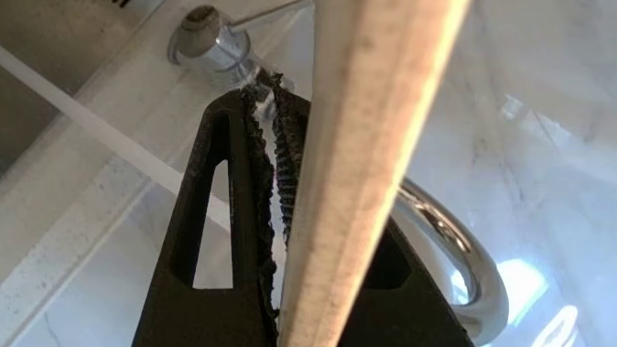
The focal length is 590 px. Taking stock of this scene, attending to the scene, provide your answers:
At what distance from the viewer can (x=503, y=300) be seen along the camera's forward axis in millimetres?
451

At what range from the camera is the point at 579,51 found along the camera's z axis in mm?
625

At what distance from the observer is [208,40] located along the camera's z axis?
0.482m

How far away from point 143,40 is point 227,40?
0.276 feet

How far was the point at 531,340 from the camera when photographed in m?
0.549

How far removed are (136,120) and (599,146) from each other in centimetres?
44.1

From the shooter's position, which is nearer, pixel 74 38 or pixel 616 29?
pixel 74 38

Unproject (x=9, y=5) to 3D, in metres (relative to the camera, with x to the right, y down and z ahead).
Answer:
(-0.274, -0.153, 0.496)

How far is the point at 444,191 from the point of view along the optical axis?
1.914 ft

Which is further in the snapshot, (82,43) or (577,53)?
(577,53)

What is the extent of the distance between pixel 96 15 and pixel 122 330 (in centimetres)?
29.3

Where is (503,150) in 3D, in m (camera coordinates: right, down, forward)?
(0.180, -0.023, 0.597)

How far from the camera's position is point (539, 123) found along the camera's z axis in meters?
0.605

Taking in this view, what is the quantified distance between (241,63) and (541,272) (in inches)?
12.76

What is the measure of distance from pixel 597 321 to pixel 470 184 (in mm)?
152

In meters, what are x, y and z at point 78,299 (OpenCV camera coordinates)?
(-0.221, 0.121, 0.544)

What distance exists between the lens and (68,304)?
0.543m

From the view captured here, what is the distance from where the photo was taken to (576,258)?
57.1 cm

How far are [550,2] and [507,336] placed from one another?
33.7 centimetres

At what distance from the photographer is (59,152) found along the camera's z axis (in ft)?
1.631

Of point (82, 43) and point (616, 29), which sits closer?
point (82, 43)
